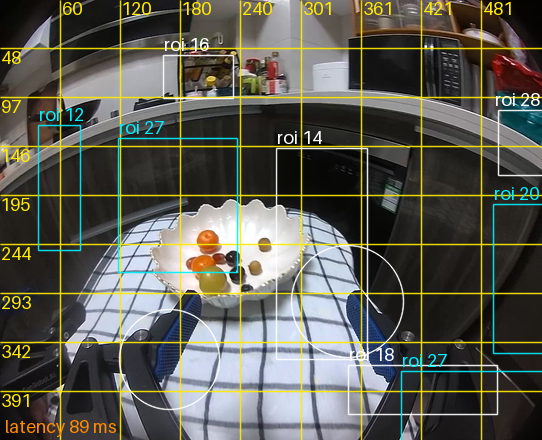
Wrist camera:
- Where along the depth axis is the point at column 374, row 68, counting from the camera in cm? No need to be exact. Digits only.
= 48
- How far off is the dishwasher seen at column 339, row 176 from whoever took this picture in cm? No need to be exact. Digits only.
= 61
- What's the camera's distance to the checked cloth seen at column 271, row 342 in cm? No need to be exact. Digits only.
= 26
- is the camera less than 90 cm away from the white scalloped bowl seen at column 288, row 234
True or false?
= True.
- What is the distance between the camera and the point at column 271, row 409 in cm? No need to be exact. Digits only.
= 18
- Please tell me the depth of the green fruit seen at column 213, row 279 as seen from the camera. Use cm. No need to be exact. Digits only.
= 30
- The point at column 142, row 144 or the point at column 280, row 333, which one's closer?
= point at column 280, row 333
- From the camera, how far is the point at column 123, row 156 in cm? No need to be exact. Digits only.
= 58
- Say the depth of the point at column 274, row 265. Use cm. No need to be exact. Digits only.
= 39
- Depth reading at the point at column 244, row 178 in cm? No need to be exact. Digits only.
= 90
